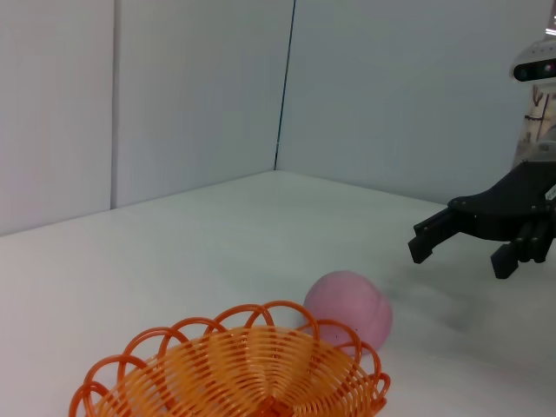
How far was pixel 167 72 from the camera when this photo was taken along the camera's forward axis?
2.006 feet

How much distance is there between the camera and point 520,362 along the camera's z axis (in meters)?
0.366

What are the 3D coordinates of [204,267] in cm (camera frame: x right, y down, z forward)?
(-5.9, 5.0, 46.6)

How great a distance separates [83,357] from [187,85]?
1.328ft

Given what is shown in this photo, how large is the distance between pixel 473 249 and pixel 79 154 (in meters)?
0.431

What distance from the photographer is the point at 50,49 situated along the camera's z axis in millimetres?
482

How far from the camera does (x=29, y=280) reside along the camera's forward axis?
0.410m

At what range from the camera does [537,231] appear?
360mm

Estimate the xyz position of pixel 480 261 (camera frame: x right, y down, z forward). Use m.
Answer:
(0.218, 0.053, 0.557)

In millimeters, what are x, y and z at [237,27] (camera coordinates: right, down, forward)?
(-45, -242, 702)

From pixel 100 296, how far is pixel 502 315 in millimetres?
318

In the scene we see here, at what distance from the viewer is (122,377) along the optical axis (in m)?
0.249

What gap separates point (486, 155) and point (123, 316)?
57.1 centimetres

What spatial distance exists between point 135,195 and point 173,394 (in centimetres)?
38.7

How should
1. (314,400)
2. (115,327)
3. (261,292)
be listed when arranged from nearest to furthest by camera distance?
(314,400), (115,327), (261,292)

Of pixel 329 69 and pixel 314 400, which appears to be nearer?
pixel 314 400

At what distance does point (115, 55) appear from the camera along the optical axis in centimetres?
54.5

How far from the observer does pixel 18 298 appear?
0.382 m

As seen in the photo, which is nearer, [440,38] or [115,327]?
[115,327]

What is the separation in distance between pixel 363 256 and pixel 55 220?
31.1cm

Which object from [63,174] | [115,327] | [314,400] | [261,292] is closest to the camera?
[314,400]

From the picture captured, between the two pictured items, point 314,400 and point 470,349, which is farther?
point 470,349

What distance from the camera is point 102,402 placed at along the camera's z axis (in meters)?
0.237
